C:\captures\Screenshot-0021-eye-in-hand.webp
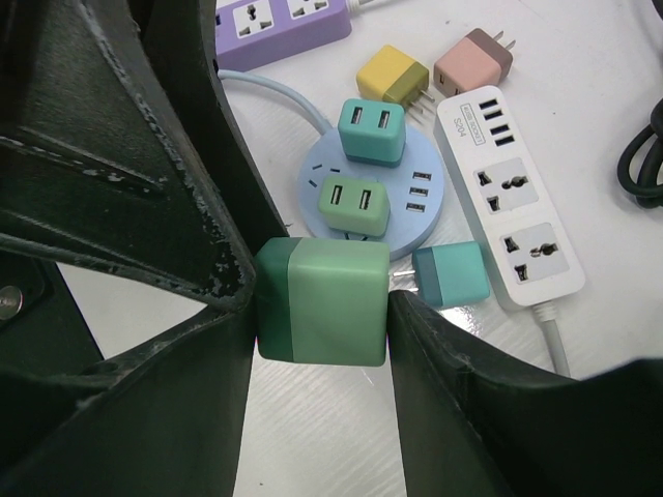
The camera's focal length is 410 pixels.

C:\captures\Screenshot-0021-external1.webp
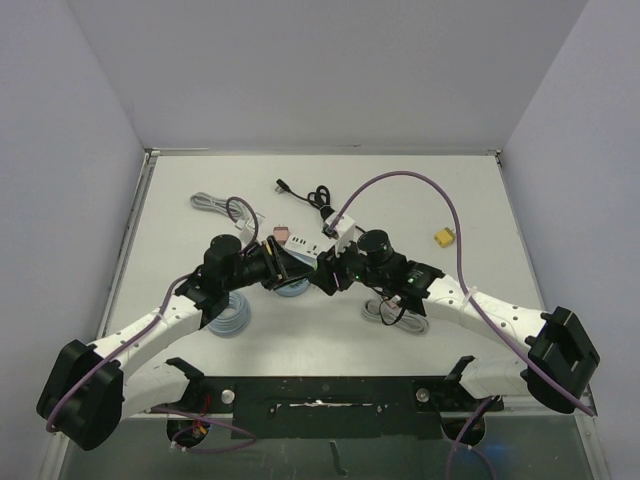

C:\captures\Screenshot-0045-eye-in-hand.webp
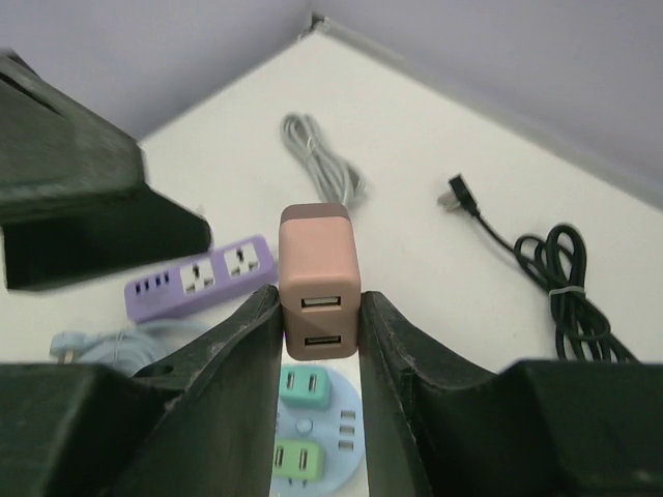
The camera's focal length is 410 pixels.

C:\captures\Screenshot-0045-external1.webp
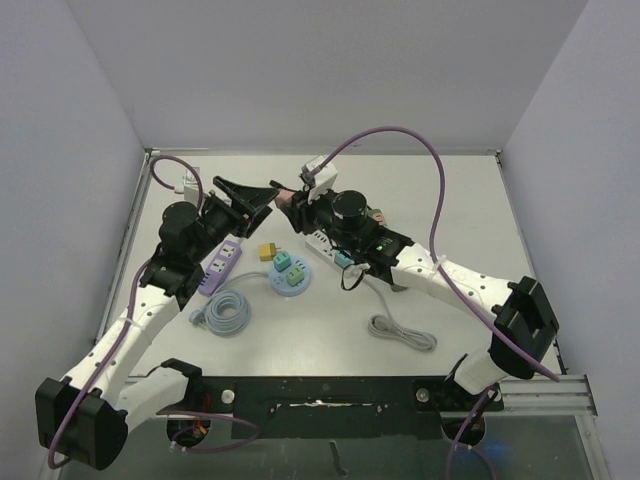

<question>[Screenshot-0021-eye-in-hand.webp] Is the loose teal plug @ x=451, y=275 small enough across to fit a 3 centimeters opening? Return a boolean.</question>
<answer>false</answer>
